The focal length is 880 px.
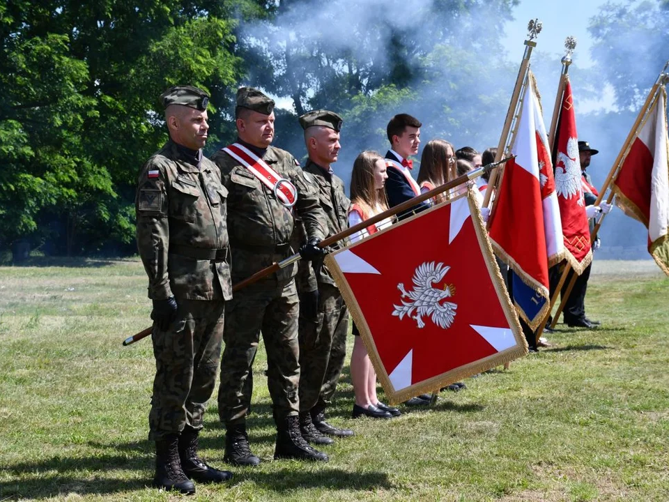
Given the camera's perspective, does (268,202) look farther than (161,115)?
No

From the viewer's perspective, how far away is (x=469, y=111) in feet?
109

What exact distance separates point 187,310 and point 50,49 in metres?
24.6

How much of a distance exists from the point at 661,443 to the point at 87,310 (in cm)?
974

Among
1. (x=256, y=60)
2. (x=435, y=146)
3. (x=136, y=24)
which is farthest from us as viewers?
(x=256, y=60)

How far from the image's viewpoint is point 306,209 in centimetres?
555

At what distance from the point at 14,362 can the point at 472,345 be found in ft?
17.8

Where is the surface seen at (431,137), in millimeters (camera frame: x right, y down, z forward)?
(3730, -4403, 33906)

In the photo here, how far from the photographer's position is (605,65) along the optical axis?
33193 millimetres

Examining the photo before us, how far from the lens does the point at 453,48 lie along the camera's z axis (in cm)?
3268

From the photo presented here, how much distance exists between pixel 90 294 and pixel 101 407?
9.89 meters

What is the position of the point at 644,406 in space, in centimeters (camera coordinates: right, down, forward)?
(232, 116, 655)

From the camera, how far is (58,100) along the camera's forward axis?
27.5 metres

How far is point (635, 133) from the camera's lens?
9.07 metres

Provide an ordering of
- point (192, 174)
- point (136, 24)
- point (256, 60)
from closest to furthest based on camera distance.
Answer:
point (192, 174) → point (136, 24) → point (256, 60)

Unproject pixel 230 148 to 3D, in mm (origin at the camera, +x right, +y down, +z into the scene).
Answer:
(-623, -610, 5256)

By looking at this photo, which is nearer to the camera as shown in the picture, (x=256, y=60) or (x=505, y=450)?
(x=505, y=450)

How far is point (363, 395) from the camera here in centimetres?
651

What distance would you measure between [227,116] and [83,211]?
286 inches

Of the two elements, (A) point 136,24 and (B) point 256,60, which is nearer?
(A) point 136,24

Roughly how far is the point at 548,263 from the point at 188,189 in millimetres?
2633

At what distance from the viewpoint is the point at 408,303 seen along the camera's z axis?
5020 mm

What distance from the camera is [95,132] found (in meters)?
30.2
